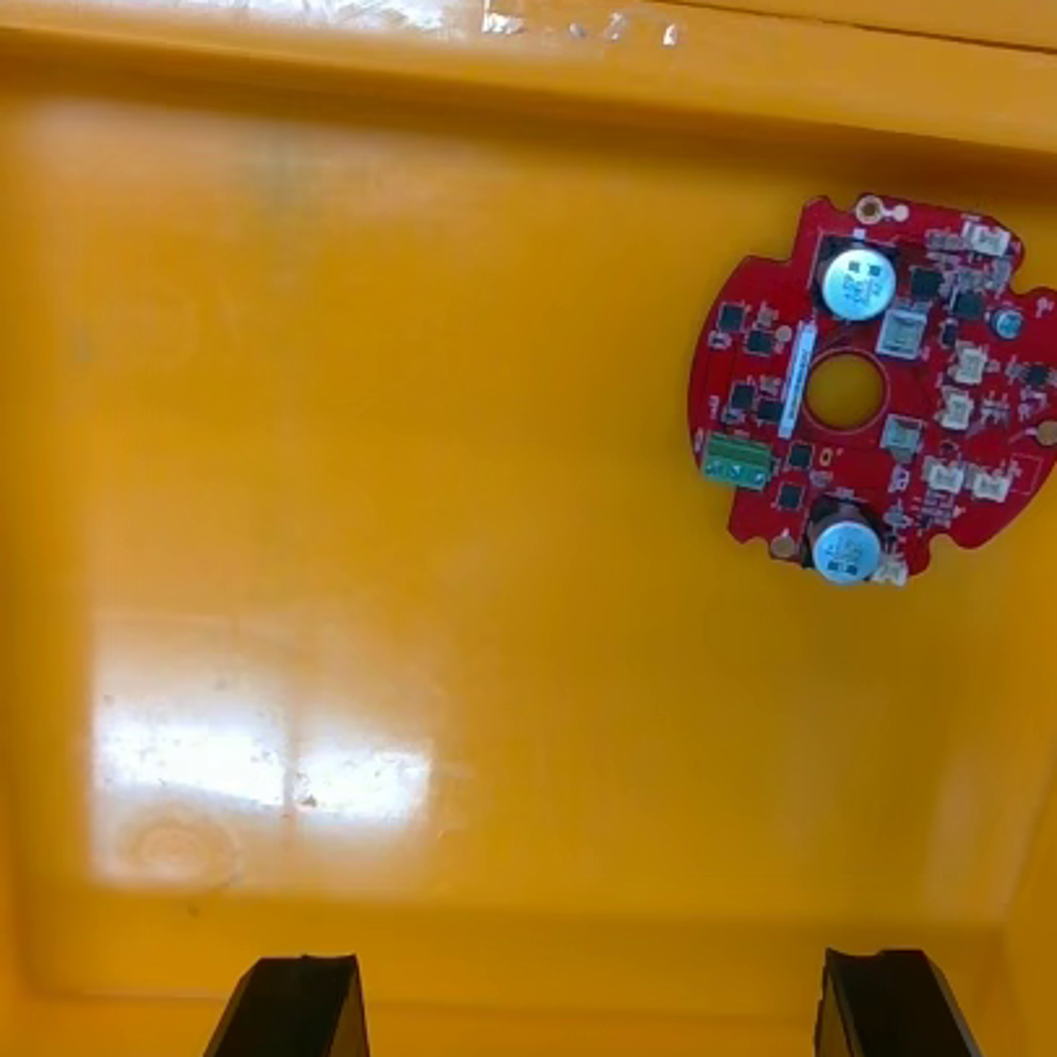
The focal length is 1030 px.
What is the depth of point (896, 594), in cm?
27.5
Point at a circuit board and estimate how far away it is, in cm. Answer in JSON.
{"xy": [974, 391], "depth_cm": 24.2}
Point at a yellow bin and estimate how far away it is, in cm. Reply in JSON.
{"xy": [370, 196], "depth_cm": 23.2}
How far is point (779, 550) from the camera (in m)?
0.262
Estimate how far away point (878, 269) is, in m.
0.221
